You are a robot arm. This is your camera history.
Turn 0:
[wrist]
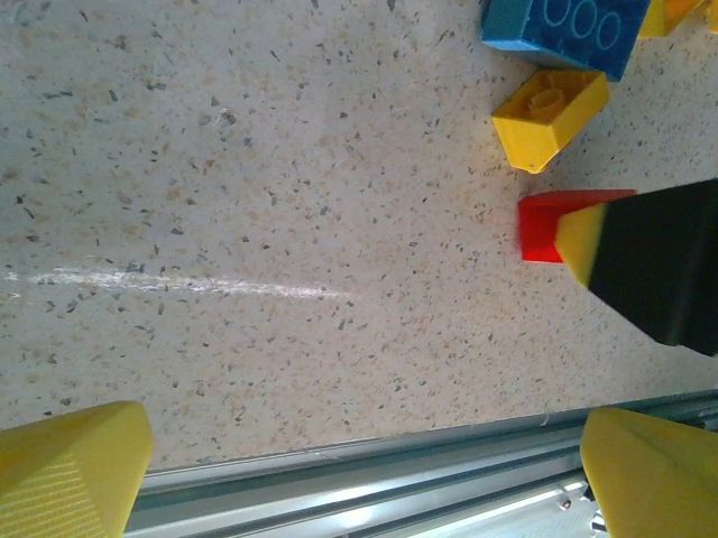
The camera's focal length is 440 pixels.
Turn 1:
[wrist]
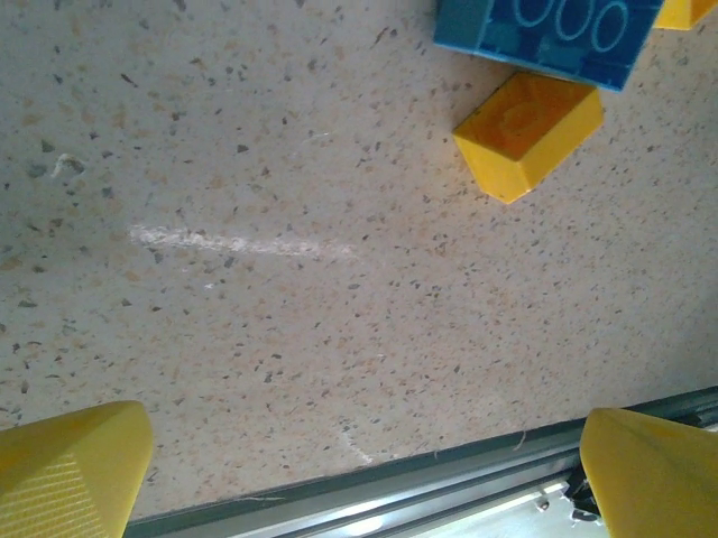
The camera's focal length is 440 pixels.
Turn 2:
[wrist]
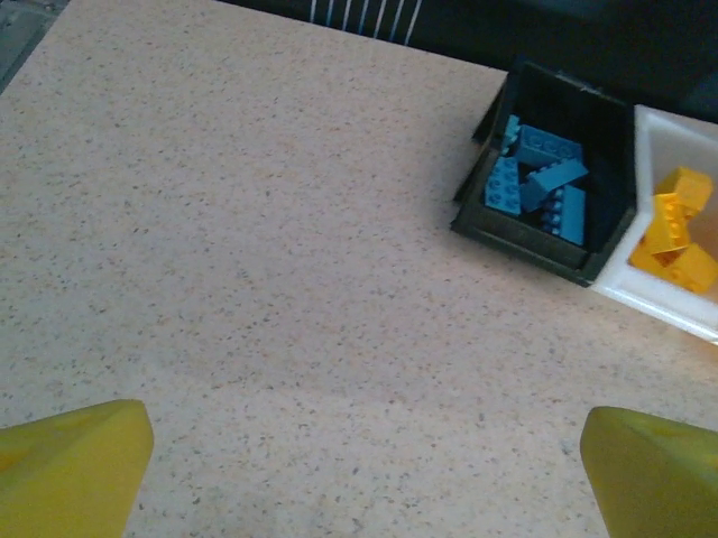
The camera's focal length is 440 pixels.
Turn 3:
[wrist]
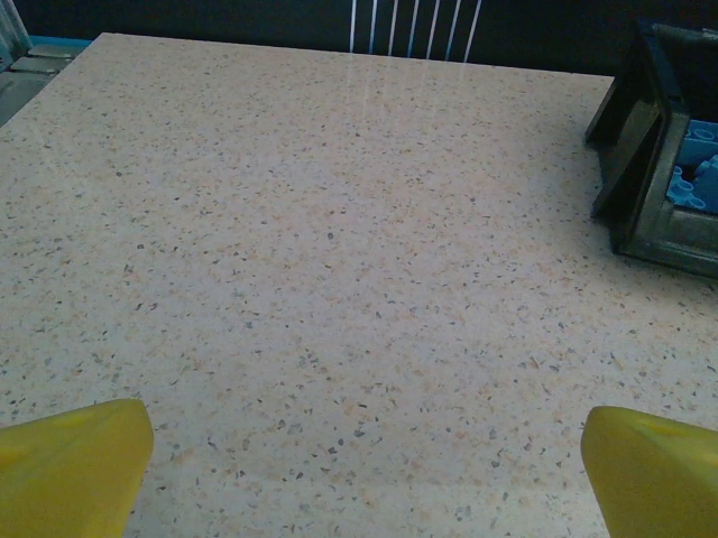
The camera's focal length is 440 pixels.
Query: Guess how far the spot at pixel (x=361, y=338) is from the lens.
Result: Relative to the camera, the spot at pixel (x=361, y=338) sits at a depth of 19.9 centimetres.
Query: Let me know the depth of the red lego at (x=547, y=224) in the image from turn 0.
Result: The red lego at (x=547, y=224) in the image from turn 0 appears at a camera distance of 20.8 centimetres.
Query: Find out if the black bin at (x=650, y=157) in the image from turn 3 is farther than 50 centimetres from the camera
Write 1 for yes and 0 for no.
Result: 0
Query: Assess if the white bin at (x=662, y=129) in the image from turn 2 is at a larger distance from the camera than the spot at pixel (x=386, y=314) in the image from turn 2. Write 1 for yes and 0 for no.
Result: 1
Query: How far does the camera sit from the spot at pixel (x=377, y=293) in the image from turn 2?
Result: The depth at the spot at pixel (x=377, y=293) in the image from turn 2 is 33.0 centimetres.
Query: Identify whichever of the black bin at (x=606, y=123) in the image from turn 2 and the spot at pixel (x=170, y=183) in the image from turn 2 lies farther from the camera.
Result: Comparing the spot at pixel (x=170, y=183) in the image from turn 2 and the black bin at (x=606, y=123) in the image from turn 2, the more distant object is the black bin at (x=606, y=123) in the image from turn 2.
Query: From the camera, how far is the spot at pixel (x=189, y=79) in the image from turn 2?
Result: The photo places the spot at pixel (x=189, y=79) in the image from turn 2 at a depth of 39.8 centimetres.
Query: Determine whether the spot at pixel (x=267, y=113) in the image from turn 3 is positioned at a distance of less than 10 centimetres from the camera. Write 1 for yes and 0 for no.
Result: 0
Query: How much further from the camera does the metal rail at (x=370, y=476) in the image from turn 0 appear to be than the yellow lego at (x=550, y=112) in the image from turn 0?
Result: Measured from the camera, the metal rail at (x=370, y=476) in the image from turn 0 sits behind the yellow lego at (x=550, y=112) in the image from turn 0 by 8.3 centimetres.
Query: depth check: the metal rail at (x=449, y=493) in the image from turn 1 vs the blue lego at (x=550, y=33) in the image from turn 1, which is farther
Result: In terms of distance to the camera, between the metal rail at (x=449, y=493) in the image from turn 1 and the blue lego at (x=550, y=33) in the image from turn 1 the larger belongs to the metal rail.
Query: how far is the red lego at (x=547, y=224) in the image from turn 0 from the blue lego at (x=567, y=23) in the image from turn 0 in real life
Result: A straight line from the blue lego at (x=567, y=23) in the image from turn 0 to the red lego at (x=547, y=224) in the image from turn 0 would be 8.6 centimetres long.
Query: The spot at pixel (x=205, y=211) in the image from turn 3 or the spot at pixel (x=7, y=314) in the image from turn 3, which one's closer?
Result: Between the spot at pixel (x=205, y=211) in the image from turn 3 and the spot at pixel (x=7, y=314) in the image from turn 3, the nearer to the camera turns out to be the spot at pixel (x=7, y=314) in the image from turn 3.
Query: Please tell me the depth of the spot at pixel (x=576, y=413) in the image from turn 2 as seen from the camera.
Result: Relative to the camera, the spot at pixel (x=576, y=413) in the image from turn 2 sits at a depth of 31.6 centimetres.
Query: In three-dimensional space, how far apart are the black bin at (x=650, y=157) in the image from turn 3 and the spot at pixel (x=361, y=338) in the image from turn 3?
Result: The estimated distance from the spot at pixel (x=361, y=338) in the image from turn 3 to the black bin at (x=650, y=157) in the image from turn 3 is 16.6 centimetres.
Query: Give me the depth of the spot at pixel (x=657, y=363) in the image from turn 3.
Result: The photo places the spot at pixel (x=657, y=363) in the image from turn 3 at a depth of 20.2 centimetres.
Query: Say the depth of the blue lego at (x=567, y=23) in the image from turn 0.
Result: The blue lego at (x=567, y=23) in the image from turn 0 lies at roughly 15.8 centimetres from the camera.
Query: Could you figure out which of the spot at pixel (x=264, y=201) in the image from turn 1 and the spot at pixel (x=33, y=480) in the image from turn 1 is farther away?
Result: Out of the spot at pixel (x=264, y=201) in the image from turn 1 and the spot at pixel (x=33, y=480) in the image from turn 1, the one further from the camera is the spot at pixel (x=264, y=201) in the image from turn 1.
